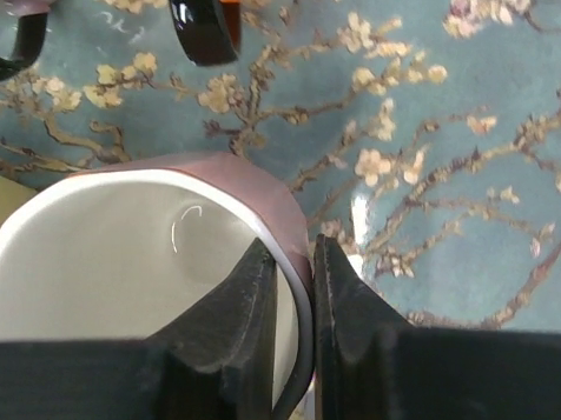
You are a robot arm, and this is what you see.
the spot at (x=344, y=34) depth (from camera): 21.4cm
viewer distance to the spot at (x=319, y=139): 22.2cm
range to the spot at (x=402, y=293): 23.1cm
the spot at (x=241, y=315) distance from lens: 8.9cm
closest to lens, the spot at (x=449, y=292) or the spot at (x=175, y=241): the spot at (x=175, y=241)
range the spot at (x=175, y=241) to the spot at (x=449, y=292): 12.5cm
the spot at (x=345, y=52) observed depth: 21.5cm
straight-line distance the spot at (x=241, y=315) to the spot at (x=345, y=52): 15.8cm
